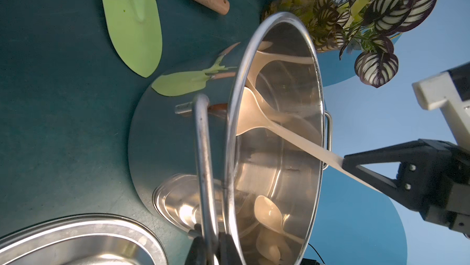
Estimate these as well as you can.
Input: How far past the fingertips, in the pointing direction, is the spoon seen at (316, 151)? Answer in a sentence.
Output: Only counting the approach direction, the spoon seen at (316, 151) is forward of the fingertip plane by 164 mm.
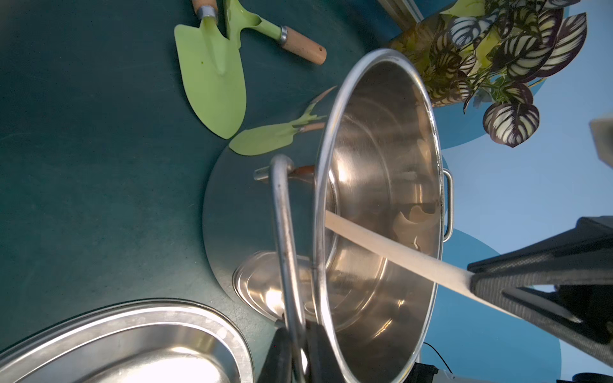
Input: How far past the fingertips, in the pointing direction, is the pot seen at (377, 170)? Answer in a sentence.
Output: Only counting the approach direction, the pot seen at (377, 170) is forward of the fingertip plane by 218 mm.
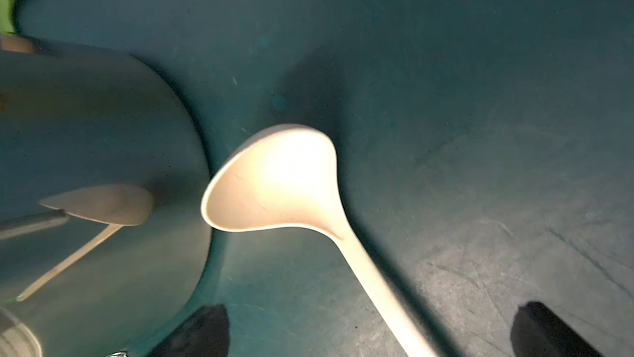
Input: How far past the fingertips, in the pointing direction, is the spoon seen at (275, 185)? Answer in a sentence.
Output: Only counting the approach direction, the spoon seen at (275, 185) is forward of the fingertip plane by 114 mm.
